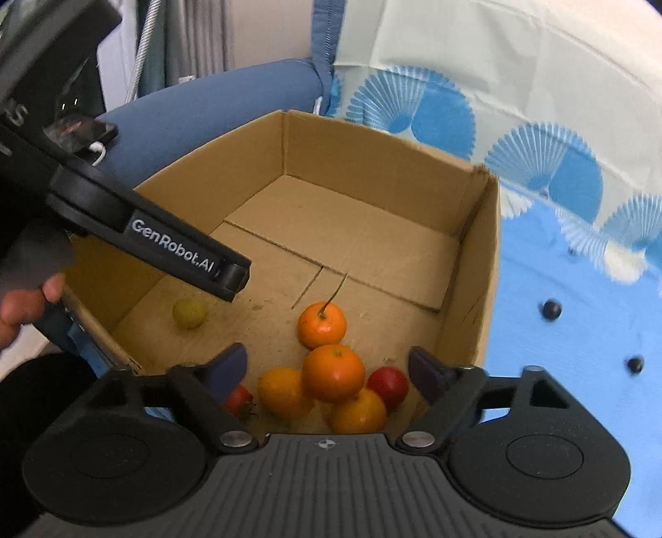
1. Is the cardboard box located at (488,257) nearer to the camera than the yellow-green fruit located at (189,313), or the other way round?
cardboard box
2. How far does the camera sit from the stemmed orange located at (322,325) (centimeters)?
23.4
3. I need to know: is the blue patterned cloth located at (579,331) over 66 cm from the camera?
No
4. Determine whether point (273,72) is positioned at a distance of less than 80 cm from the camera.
Yes
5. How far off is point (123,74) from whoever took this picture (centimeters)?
70.2
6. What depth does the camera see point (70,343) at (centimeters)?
22.9
